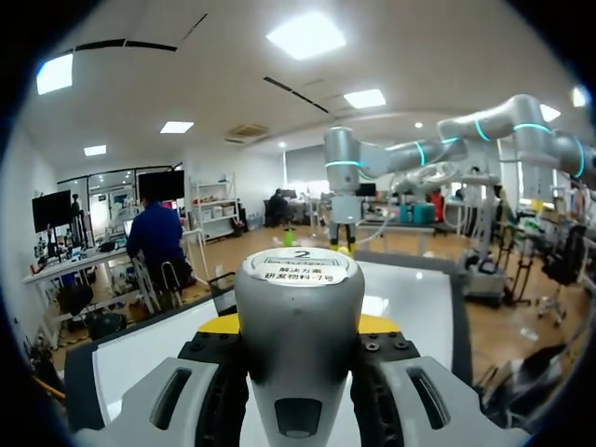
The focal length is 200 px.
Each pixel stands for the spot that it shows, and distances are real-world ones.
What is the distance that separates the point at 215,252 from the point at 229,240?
0.962 metres

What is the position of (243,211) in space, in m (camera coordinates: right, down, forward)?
(-1.682, -0.530, 5.399)

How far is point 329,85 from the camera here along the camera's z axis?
2326 millimetres

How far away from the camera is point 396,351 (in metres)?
0.065

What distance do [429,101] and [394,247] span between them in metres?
2.776

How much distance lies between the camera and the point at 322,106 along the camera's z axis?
122.44 inches

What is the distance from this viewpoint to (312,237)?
4519 millimetres

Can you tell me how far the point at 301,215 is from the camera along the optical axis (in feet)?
18.906

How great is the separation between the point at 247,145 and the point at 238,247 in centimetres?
296.8

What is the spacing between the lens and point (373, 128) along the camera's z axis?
3.986 m

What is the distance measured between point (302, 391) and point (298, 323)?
0.040 metres

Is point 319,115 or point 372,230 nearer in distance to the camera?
point 372,230

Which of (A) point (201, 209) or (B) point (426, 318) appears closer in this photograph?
(B) point (426, 318)

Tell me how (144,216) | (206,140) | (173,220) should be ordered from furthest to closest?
(206,140) → (173,220) → (144,216)

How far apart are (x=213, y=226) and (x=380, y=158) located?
485.1 centimetres

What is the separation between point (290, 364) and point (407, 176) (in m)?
1.712

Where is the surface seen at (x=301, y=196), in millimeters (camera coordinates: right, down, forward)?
(-50, -1023, 5784)

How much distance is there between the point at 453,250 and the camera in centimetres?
263.5

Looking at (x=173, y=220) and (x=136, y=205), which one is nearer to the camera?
(x=173, y=220)

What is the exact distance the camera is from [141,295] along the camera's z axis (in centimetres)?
153.8

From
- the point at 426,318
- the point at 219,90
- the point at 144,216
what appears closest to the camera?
the point at 426,318

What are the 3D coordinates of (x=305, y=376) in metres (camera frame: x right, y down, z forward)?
(0.001, 0.062, 0.067)

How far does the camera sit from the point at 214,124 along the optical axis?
3282mm
